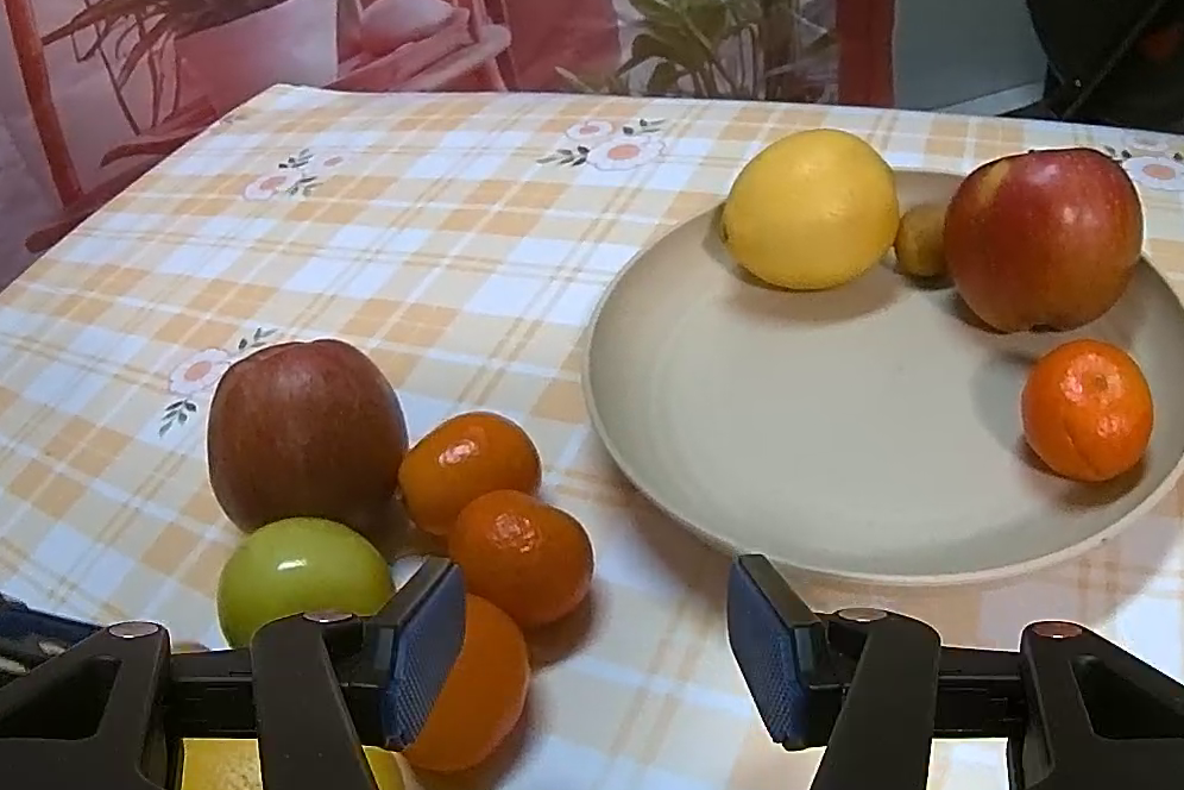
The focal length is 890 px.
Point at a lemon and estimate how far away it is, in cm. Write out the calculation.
Location: (812, 214)
Edges: (721, 226), (897, 196)
Size in pixels = sqrt((897 - 721)^2 + (226 - 196)^2) = 179 px
True size ≈ 6.2 cm
Depth = focal length * true size / size in pixels = 890 * 6.2 / 179 = 30.8 cm
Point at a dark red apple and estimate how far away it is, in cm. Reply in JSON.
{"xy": [1043, 236], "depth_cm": 24.3}
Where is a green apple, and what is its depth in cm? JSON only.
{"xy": [296, 563], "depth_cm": 20.8}
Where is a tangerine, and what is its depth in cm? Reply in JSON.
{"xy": [1089, 396], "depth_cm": 21.3}
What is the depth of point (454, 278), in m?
0.376
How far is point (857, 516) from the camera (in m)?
0.236
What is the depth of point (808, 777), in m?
0.185
